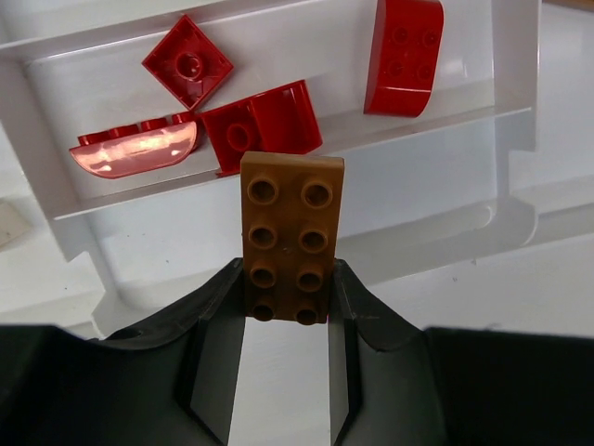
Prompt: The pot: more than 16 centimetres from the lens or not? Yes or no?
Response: This photo doesn't show any pot.

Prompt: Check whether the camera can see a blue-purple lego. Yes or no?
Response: No

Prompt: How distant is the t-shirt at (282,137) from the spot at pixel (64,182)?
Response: This photo doesn't show any t-shirt.

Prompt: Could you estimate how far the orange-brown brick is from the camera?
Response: Roughly 12.2 centimetres

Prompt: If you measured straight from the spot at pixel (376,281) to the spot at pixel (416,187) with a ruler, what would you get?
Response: Roughly 7.0 centimetres

